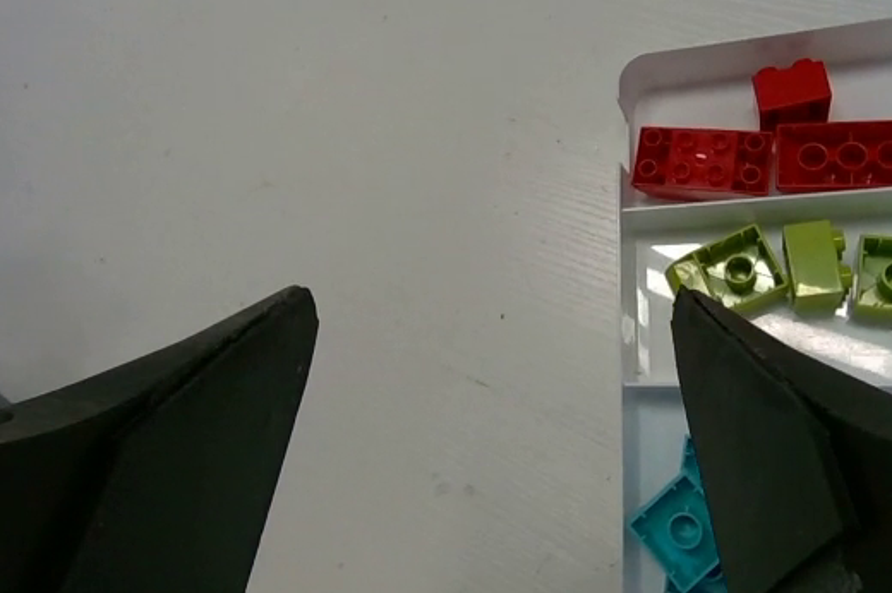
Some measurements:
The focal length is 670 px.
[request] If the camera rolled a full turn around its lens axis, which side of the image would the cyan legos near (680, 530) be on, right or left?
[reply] Right
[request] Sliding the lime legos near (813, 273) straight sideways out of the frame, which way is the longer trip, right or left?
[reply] Left
